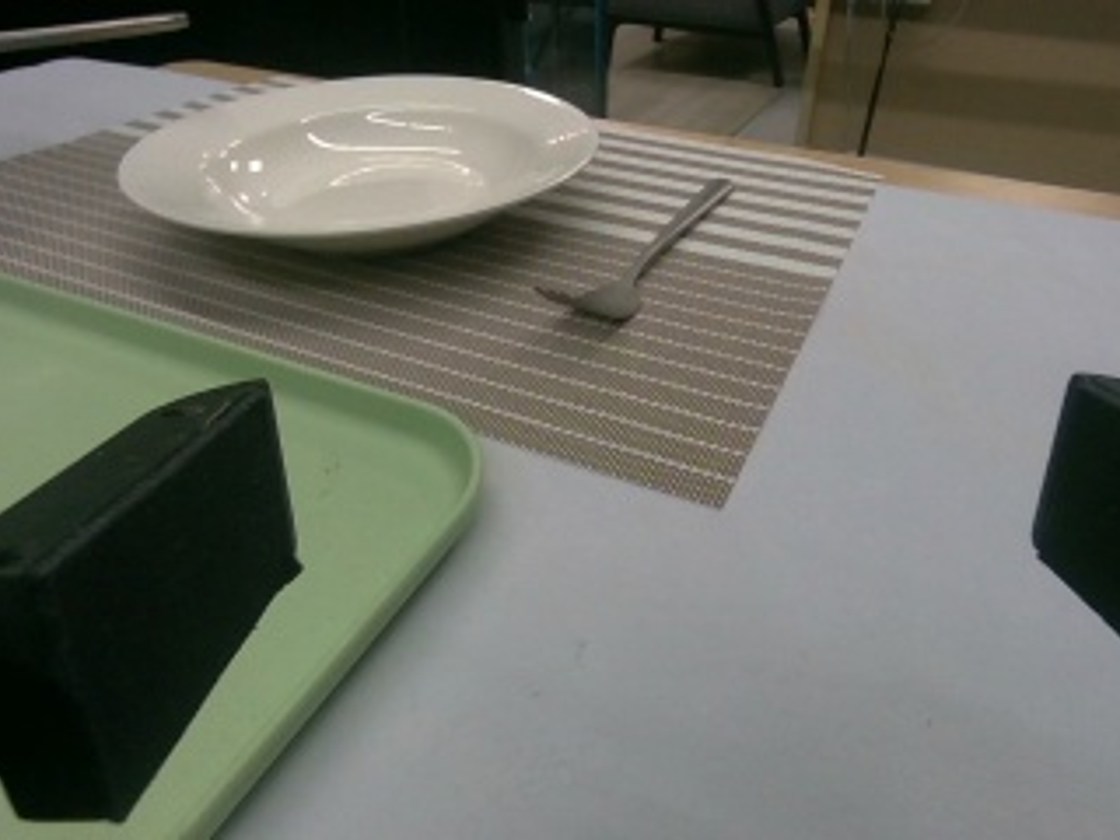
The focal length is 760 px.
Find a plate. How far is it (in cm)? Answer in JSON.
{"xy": [355, 166], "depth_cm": 40.4}
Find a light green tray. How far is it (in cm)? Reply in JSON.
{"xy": [12, 369], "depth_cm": 26.0}
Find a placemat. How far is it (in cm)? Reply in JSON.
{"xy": [638, 400], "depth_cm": 25.6}
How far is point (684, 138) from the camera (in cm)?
48.7
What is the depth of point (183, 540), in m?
0.07
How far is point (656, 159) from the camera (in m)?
0.44
